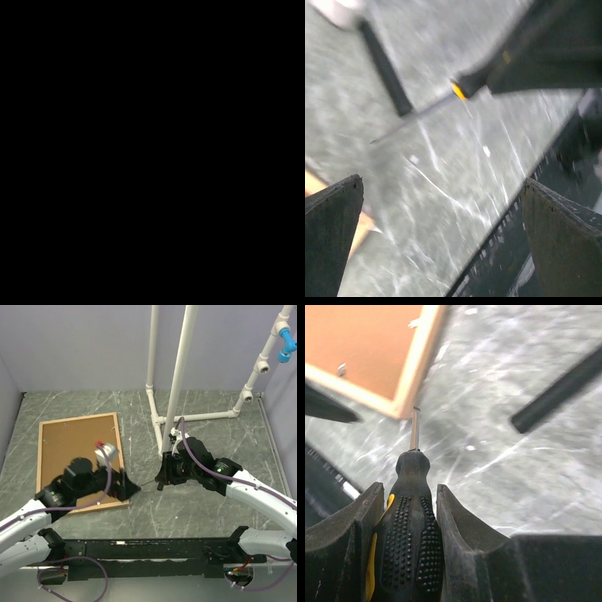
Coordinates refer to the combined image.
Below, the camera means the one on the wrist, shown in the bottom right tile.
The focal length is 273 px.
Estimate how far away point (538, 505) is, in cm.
27.1
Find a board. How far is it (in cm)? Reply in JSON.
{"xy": [337, 337], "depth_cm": 35.5}
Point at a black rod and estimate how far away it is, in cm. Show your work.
Pixel: (582, 373)
Endpoints: (575, 366), (588, 382)
Size in the image = sqrt((588 - 575)^2 + (382 - 366)^2) = 21 px
Actual size ≈ 1.8 cm
Depth = focal length * actual size / size in the image = 273 * 1.8 / 21 = 23.4 cm
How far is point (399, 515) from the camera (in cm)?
11.4
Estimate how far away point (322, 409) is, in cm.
21.3
